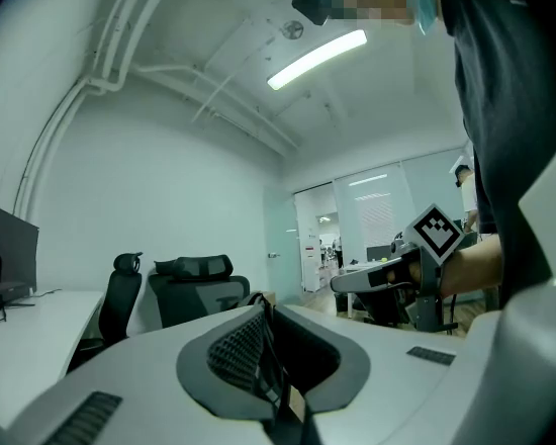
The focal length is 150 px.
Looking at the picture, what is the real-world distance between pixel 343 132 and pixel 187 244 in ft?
12.245

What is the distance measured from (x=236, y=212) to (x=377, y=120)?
3461 millimetres

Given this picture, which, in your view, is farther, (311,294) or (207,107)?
(311,294)

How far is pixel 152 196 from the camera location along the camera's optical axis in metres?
1.467

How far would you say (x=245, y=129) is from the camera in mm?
2693

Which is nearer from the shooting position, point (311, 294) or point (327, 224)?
point (311, 294)

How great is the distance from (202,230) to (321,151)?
119.61 inches

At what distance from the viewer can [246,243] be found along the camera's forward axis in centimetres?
252.6

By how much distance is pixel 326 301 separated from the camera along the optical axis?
2.834 m

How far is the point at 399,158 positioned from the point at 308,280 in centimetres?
337.8

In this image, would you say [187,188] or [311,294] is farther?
[311,294]

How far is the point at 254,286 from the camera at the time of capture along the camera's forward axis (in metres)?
2.475

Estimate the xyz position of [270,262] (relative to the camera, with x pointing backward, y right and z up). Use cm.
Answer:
(-287.5, -14.3, -77.2)

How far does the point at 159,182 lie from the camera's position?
156.0 centimetres

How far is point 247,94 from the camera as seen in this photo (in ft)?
7.704

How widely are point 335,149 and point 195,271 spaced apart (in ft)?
11.522

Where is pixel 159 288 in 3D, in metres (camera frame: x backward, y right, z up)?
(-0.684, -0.678, -0.378)

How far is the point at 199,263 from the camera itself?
905 mm

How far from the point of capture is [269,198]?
10.567 feet

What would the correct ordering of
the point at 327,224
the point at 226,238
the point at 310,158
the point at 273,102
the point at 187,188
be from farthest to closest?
the point at 327,224
the point at 310,158
the point at 273,102
the point at 226,238
the point at 187,188

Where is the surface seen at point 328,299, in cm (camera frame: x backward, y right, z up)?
(-294.8, 107.8, -162.8)

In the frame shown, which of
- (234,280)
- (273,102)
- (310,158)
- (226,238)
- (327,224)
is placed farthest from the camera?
(327,224)

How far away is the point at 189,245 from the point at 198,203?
0.600m
